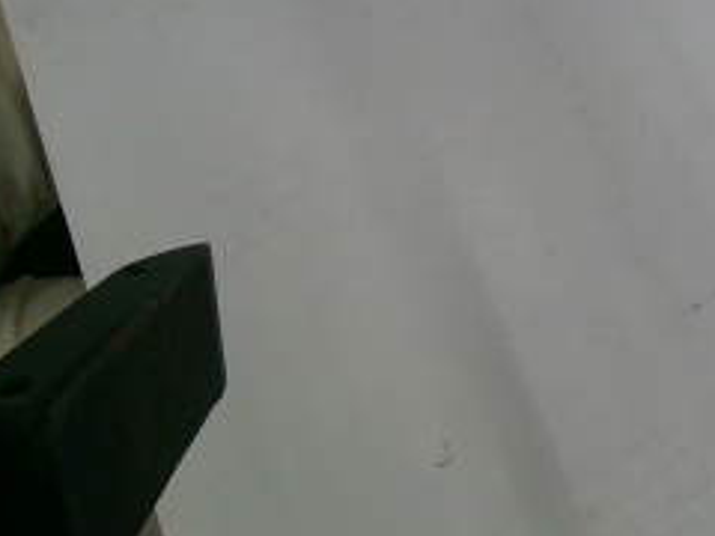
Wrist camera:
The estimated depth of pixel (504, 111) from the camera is 25.0 centimetres.
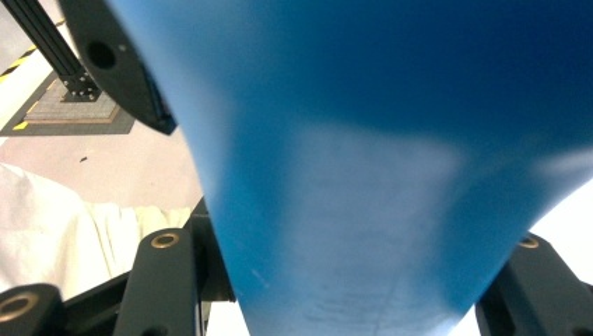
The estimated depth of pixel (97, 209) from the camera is 39.2 centimetres.
